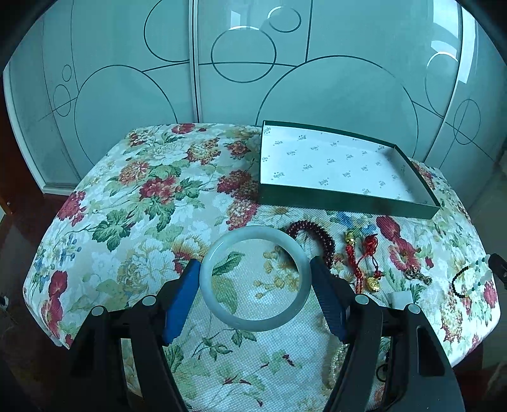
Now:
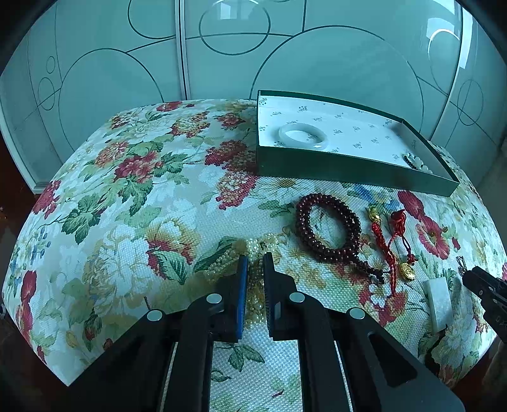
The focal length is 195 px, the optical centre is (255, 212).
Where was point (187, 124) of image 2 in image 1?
[200, 151]
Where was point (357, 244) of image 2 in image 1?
[331, 261]
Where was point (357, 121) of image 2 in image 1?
[351, 148]
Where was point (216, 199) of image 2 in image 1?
[226, 222]
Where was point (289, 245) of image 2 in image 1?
[279, 260]
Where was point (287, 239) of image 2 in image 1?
[278, 255]
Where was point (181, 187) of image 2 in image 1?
[198, 211]
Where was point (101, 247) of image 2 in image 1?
[133, 255]
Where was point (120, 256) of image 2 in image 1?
[151, 263]
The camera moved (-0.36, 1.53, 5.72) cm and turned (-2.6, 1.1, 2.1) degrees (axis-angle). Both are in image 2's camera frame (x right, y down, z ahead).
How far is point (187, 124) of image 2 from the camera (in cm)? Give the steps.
Match in image 1: (200, 151)
Lens distortion: too large to triangulate
Depth ≈ 27.8 cm
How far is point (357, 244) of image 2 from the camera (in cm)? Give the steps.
Match in image 1: (331, 261)
Lens distortion: too large to triangulate
Depth ≈ 14.4 cm
